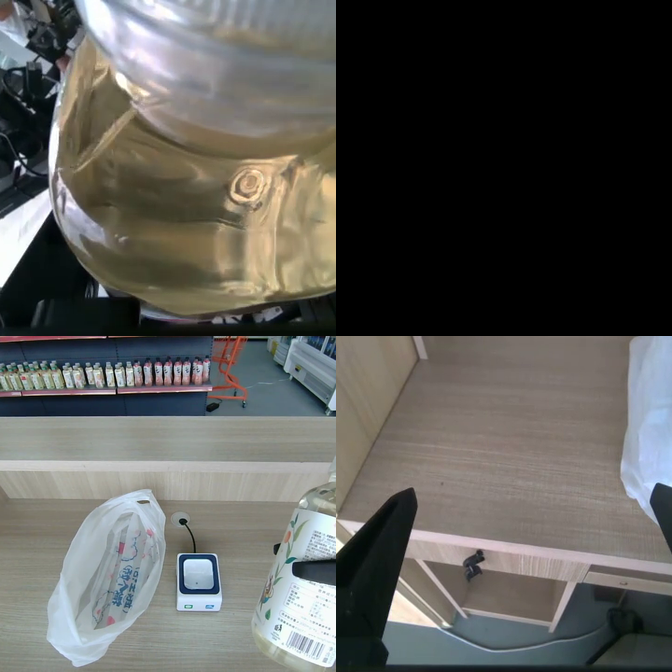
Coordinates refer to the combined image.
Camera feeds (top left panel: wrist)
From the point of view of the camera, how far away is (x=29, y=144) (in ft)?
1.68

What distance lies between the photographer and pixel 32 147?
515 mm

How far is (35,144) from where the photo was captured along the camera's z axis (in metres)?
0.52

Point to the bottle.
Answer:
[234,187]

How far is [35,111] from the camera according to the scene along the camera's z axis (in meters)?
0.51

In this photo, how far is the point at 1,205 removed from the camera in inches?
23.01

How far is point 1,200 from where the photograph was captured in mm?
579

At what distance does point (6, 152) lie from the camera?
519mm

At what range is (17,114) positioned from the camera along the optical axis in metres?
0.50
